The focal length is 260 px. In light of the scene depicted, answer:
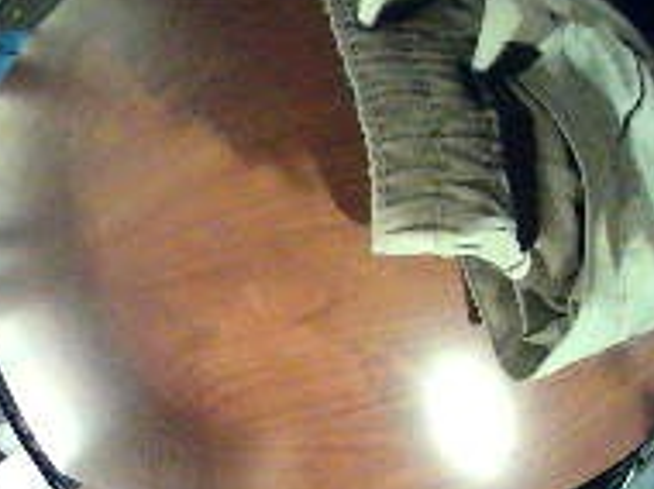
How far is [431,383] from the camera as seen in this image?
0.105 m

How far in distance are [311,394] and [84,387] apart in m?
0.200

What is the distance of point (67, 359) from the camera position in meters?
0.133

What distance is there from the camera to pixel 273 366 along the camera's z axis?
0.113 m

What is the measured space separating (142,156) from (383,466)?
216mm

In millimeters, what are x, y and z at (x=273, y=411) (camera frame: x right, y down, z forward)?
(-26, 87, 114)

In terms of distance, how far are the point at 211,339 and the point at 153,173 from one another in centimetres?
9.2

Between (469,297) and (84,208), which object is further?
(84,208)

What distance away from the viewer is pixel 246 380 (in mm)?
115

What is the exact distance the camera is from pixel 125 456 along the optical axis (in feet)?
0.430

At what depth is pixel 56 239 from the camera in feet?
0.421

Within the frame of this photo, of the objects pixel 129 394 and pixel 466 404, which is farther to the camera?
pixel 129 394

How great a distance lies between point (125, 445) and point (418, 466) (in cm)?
23.4

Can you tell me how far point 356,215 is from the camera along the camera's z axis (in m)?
0.108

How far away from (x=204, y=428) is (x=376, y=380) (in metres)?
0.112

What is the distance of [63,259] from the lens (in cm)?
12.8

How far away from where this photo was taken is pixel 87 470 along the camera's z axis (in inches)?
5.67

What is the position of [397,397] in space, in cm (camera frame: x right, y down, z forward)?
(3.6, 7.0, 10.7)

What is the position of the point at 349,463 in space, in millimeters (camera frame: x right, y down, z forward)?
(18, 119, 110)

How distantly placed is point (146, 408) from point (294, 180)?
17.4cm
